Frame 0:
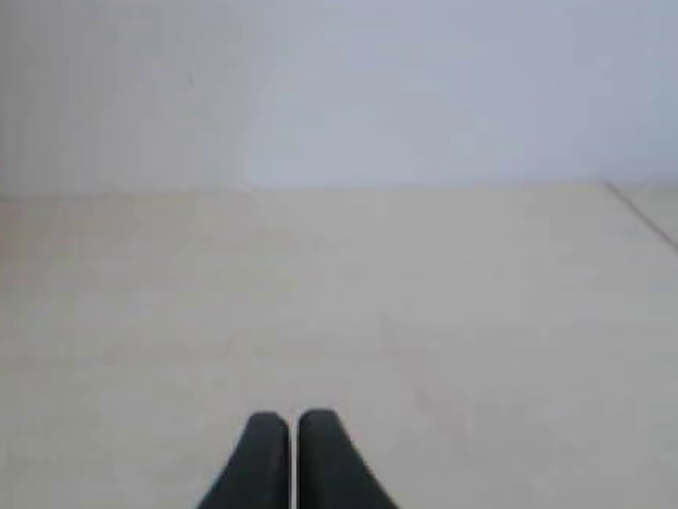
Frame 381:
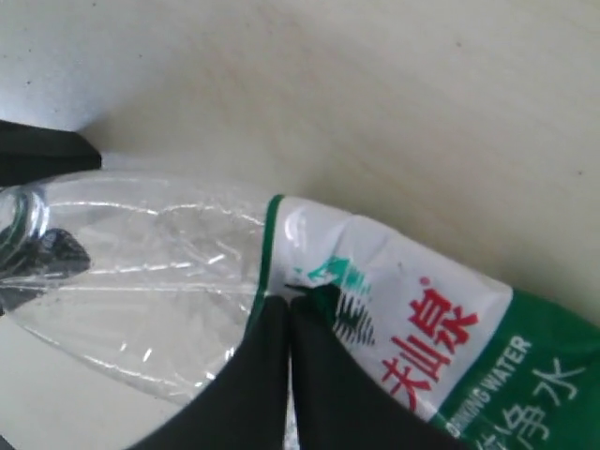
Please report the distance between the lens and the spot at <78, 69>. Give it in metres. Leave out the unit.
0.137

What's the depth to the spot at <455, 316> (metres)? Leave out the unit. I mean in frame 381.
0.099

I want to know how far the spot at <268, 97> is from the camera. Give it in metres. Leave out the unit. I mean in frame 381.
0.114

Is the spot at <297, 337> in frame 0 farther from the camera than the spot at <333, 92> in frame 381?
yes

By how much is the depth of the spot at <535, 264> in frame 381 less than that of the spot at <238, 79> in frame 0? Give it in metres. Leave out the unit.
0.559

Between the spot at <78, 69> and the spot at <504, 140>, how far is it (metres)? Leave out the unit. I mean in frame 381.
0.118

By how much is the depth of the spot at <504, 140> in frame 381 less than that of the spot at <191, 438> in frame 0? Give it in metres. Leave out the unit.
0.321

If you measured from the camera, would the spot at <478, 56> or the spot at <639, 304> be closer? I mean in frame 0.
spot at <639, 304>

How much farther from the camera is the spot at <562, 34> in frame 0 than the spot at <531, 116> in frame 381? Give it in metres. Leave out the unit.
0.590

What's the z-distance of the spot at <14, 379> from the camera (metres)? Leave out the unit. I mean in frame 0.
0.453

